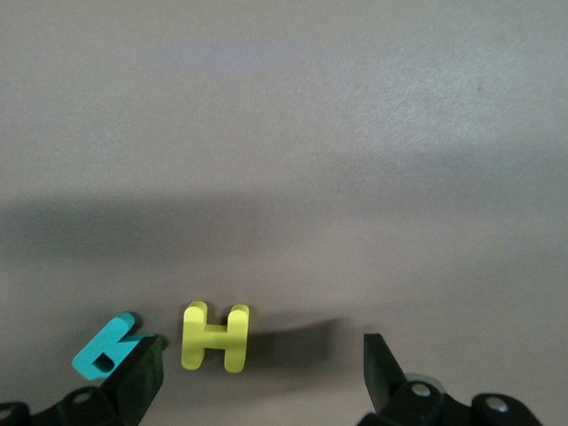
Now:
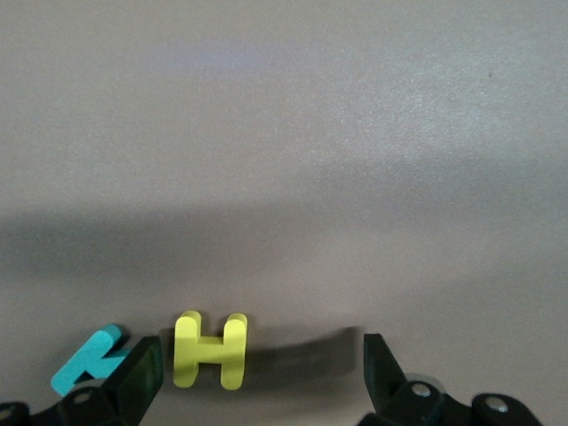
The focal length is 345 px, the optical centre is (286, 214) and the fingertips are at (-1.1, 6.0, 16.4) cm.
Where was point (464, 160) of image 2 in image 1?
[464, 155]
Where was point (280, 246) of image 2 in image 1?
[282, 236]
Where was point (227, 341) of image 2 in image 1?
[230, 329]
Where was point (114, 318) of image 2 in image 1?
[128, 305]
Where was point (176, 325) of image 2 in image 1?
[184, 314]
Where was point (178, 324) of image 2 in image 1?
[186, 313]
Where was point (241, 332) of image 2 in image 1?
[243, 322]
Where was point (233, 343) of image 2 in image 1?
[236, 332]
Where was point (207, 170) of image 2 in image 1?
[210, 161]
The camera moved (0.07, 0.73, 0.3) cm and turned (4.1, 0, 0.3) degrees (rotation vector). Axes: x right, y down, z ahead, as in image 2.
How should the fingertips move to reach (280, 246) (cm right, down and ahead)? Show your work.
In image 1: (282, 236)
Lens distortion: small
Corrected for the turn = (282, 236) rotated by (-4.1, 0, -0.3) degrees = (282, 261)
Parallax in y = 261 - 246 = 15 px
Pixels from centre = 261 - 214 = 47 px
Depth = (focal length * move down - pixels from centre * move ahead) / parallax = (345 * 0.73 - 47 * 0.3) / 15 = (251.85 - 14.1) / 15 = 237.75 / 15 = 15.8 cm
Right of the camera = (x - centre x) * depth / focal length = (280 - 286) * 15.8 / 345 = -0.3 cm
Down from the camera = (y - centre y) * depth / focal length = (246 - 214) * 15.8 / 345 = 1.5 cm
From the fingertips = (right, down, depth) - fingertips = (-0.3, 1.5, 15.8) - (-1.1, 6.0, 16.4) = (0.8, -4.5, -0.6) cm
Between the fingers? no
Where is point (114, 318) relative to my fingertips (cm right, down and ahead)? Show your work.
In image 1: (128, 305)
Lens distortion: small
Corrected for the turn = (128, 305) rotated by (-4.1, 0, -0.3) degrees = (125, 333)
Parallax in y = 333 - 318 = 15 px
Pixels from centre = 333 - 214 = 119 px
Depth = (focal length * move down - pixels from centre * move ahead) / parallax = (345 * 0.73 - 119 * 0.3) / 15 = (251.85 - 35.7) / 15 = 216.15 / 15 = 14.4 cm
Right of the camera = (x - centre x) * depth / focal length = (114 - 286) * 14.4 / 345 = -7.2 cm
Down from the camera = (y - centre y) * depth / focal length = (318 - 214) * 14.4 / 345 = 4.3 cm
From the fingertips = (right, down, depth) - fingertips = (-7.2, 4.3, 14.4) - (-1.1, 6.0, 16.4) = (-6.1, -1.7, -2.0) cm
Between the fingers? no
